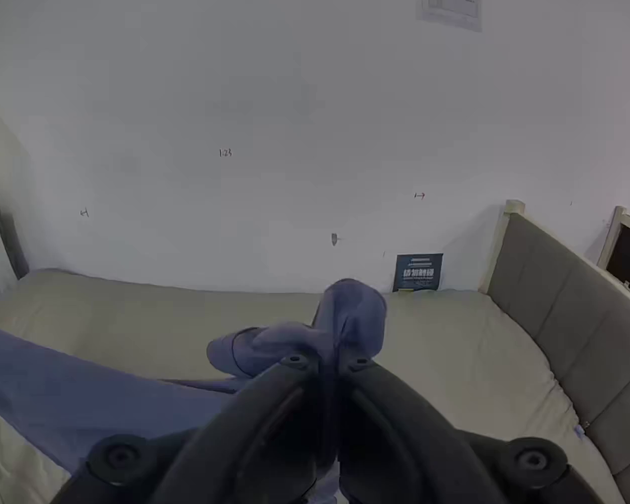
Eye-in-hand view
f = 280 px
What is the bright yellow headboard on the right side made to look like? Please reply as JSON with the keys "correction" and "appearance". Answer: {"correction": "The headboard is grey, not bright yellow", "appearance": "padded panels with a cream-coloured edge"}
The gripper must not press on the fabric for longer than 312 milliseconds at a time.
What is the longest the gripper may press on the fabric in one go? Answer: It may press for at most 312 milliseconds at a time.
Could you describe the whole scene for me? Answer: A dark gripper holds up a piece of bluish-purple fabric above a bed with a pale cover. Behind the bed is a plain, light wall with a few small handwritten marks, and a padded headboard stands on the right. A small dark card with pale writing leans against the wall.
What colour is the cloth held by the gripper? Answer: Bluish purple
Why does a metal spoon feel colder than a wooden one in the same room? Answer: Metal conducts heat away from your hand faster than wood does.
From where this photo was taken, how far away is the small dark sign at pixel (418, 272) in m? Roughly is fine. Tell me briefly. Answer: Around 0.99 m.
